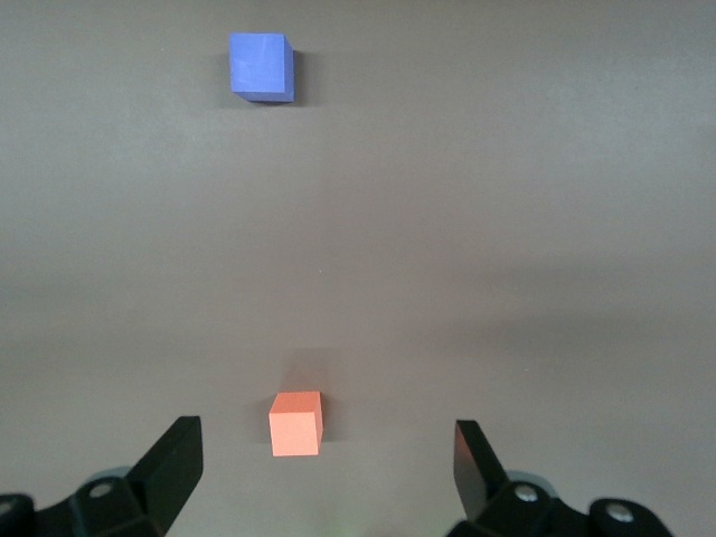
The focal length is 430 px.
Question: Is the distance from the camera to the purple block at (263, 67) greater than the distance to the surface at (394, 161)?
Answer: no

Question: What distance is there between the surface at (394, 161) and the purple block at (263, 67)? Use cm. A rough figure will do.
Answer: Estimated: 19 cm.

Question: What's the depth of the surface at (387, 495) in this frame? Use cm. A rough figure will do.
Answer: 65 cm from the camera.

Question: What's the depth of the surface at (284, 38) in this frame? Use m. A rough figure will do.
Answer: 0.47 m, roughly.

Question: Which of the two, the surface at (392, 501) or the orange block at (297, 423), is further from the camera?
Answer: It's the surface at (392, 501).

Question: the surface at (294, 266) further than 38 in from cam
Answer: no

